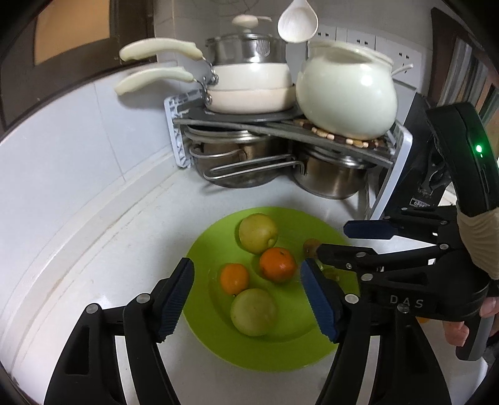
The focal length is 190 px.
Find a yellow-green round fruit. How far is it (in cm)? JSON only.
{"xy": [259, 234], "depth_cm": 22.8}
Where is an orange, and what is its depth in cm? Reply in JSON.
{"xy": [278, 264], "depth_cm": 20.0}
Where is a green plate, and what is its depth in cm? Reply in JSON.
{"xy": [295, 343], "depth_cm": 15.8}
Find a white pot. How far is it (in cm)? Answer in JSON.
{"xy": [345, 90], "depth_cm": 17.0}
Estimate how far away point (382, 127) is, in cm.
19.0
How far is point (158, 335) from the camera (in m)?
0.061
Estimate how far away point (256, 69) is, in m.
0.235
